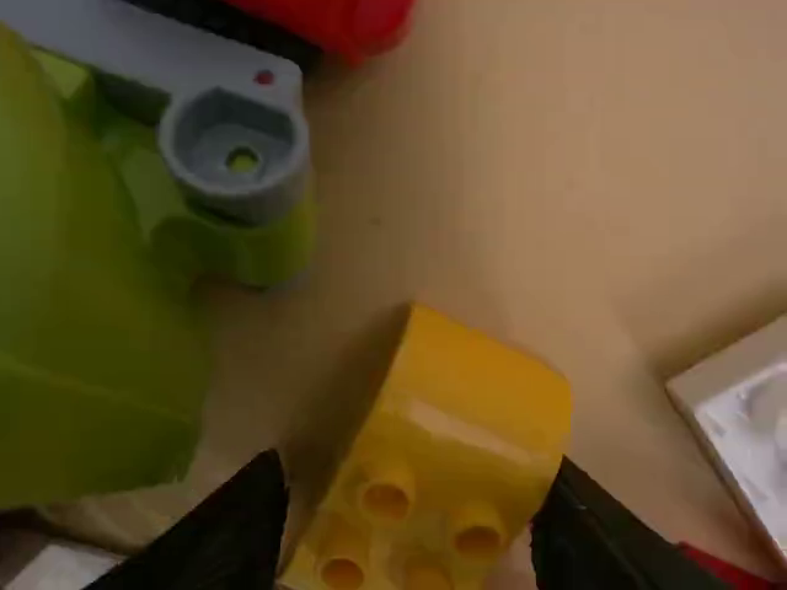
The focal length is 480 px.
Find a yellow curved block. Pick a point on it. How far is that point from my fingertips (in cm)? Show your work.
Where the fingertips would meet: at (406, 473), depth ≈ 9.5 cm
Yellow curved block: at (446, 472), depth ≈ 7.4 cm
Forward = object depth - fingertip depth = 7.4 - 9.5 = -2.1 cm
Right of the fingertips ≈ 0.6 cm
Down from the fingertips ≈ -0.8 cm
Distance = sqrt(forward^2 + right^2 + down^2) = sqrt((-2.1)^2 + 0.6^2 + (-0.8)^2) = 2.3 cm
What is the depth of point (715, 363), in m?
0.083
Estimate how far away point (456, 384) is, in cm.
7.7
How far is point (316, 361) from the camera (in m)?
0.094
